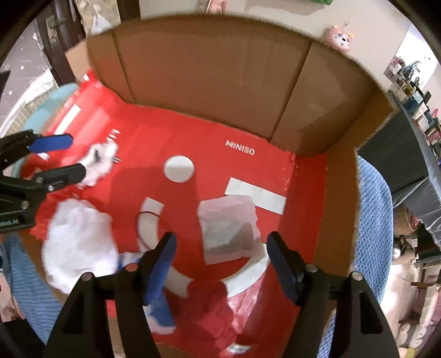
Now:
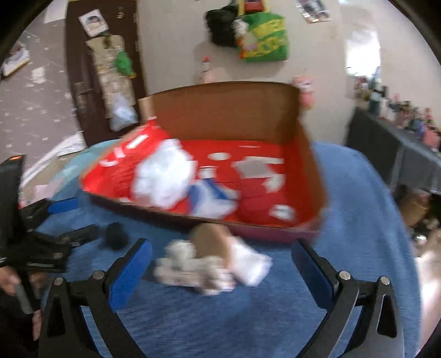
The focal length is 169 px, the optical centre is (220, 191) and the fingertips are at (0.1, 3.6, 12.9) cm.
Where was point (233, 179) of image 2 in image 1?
[190, 246]
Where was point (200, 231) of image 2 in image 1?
out of view
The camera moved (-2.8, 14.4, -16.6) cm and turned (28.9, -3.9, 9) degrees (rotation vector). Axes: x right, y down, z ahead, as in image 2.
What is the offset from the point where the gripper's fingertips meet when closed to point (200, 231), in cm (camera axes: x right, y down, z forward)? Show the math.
Match in image 1: out of view, so can't triangulate
Depth by eye ≈ 15.8 cm
Right of the camera = (x - centre x) · depth / focal length = (200 - 220) · 15.8 / 169 = -1.9 cm
Down from the camera = (y - centre y) · depth / focal length = (231 - 191) · 15.8 / 169 = 3.7 cm
From the fingertips = (right, down, depth) - fingertips = (-1.9, 3.7, 15.8) - (0.1, 3.6, 12.9) = (-2.0, 0.1, 2.9) cm
Is that point where the fingertips would close? no
